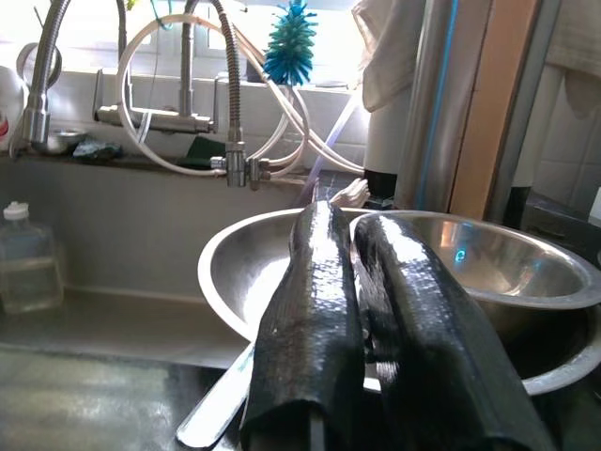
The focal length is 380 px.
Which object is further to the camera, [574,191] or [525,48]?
[574,191]

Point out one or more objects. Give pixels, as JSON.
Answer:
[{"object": "silver utensil handle", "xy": [217, 409]}]

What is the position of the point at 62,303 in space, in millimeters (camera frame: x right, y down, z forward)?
(-376, 135, 595)

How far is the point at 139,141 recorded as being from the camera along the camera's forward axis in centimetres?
53.2

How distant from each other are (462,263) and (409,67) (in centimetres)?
27.6

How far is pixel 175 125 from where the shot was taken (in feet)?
1.828

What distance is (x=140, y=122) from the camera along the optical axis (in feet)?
1.835

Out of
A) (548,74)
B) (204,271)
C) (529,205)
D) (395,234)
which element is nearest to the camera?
(395,234)

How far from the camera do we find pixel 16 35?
0.577m

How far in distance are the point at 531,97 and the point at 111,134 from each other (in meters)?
0.563

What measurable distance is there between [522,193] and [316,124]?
0.292 m

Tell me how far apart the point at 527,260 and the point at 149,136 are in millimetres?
535

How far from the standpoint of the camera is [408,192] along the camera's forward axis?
1.224 ft

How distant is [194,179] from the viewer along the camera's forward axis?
55.7 centimetres

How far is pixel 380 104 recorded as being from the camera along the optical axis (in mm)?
440

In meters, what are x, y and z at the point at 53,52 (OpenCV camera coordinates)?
(-0.271, -0.181, 0.415)

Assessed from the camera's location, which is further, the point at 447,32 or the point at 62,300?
the point at 62,300

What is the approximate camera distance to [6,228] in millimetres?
532
